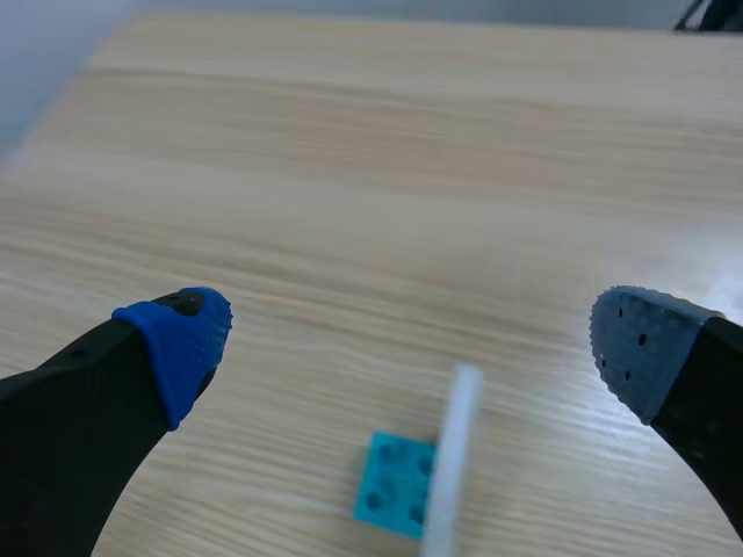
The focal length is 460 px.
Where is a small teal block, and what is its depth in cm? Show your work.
Position in the image: (395, 480)
Opposite edges: (385, 529), (406, 438)
Size in pixels = √((406 - 385)² + (529 - 438)²) = 93 px
Physical size ≈ 3.2 cm
Distance = focal length · physical size / size in pixels = 460 · 3.2 / 93 = 15.8 cm
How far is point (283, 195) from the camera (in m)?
0.266
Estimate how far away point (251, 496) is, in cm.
19.2
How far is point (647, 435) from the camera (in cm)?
18.2
